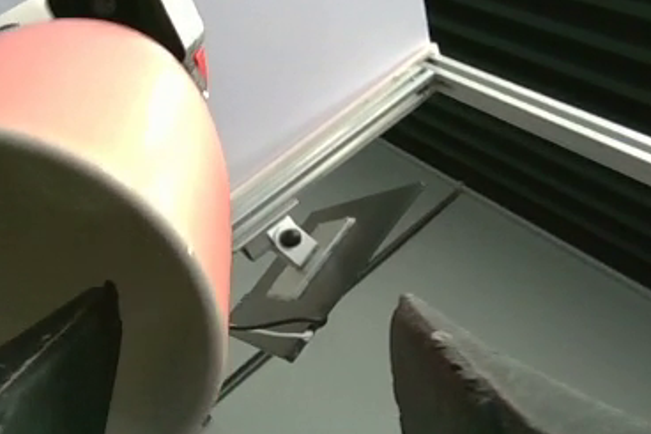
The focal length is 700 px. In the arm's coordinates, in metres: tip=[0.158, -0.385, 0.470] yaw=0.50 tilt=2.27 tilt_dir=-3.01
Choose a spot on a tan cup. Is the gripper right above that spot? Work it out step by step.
Tan cup: pixel (117, 190)
Where the gripper would land: (182, 367)
Offset right in the picture ~ -0.018 m
Offset up in the picture ~ -0.045 m (measured in the arm's xy plane; from this camera angle, the point appears above the landing spot)
Picture right, in the arm's axes = (cos(yaw), sin(yaw)) = (cos(0.50), sin(0.50)) = (0.878, 0.479)
Picture up, in the arm's axes = (-sin(yaw), cos(yaw)) = (-0.479, 0.878)
Move = offset right * picture right + offset up * picture up = -0.018 * (0.878, 0.479) + (-0.045) * (-0.479, 0.878) = (0.006, -0.048) m
New position = tip + move = (0.158, -0.385) + (0.006, -0.048) = (0.164, -0.433) m
Length of the move = sqrt(0.006**2 + (-0.048)**2) = 0.048 m
Lined up (within 0.02 m)? 0.048 >= 0.02, so no
